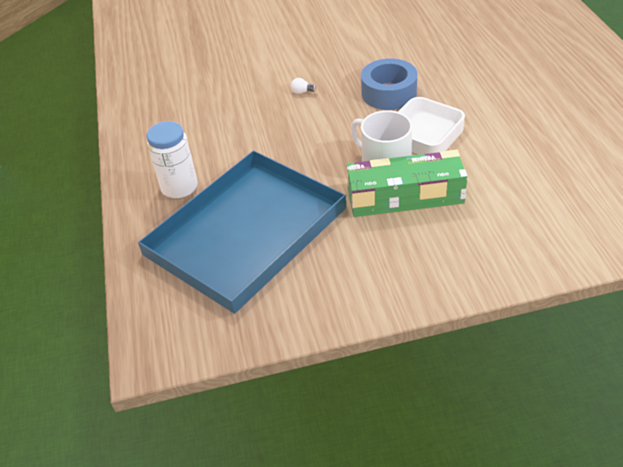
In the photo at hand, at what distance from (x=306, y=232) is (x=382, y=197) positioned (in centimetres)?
14.7

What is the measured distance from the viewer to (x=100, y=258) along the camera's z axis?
2.287 m

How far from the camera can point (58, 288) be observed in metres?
2.210

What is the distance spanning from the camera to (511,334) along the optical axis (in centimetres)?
197.0

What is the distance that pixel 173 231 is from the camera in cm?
127.9

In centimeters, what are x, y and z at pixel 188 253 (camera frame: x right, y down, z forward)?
(-20.9, 3.4, 123.9)

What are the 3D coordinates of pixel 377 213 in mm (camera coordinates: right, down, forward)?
(115, -35, 1273)

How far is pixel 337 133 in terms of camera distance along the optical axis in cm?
144.2

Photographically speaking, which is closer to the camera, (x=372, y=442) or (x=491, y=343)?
(x=372, y=442)

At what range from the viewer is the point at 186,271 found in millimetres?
1211

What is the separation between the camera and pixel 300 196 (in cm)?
131.7

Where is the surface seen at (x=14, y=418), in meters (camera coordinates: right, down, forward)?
(-0.777, 0.484, 1.903)

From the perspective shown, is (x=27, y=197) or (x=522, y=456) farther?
(x=27, y=197)

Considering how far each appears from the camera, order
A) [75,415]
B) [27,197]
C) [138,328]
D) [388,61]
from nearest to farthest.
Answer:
[138,328]
[388,61]
[75,415]
[27,197]

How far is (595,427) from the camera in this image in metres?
1.763

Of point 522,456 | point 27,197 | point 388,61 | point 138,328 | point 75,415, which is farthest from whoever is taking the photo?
point 27,197

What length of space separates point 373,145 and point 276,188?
0.197 meters

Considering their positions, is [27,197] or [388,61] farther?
[27,197]

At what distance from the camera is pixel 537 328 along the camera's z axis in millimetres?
1976

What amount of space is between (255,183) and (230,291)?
0.260 metres

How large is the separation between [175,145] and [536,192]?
0.637 meters

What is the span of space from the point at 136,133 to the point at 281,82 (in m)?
0.329

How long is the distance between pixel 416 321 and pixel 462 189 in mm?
274
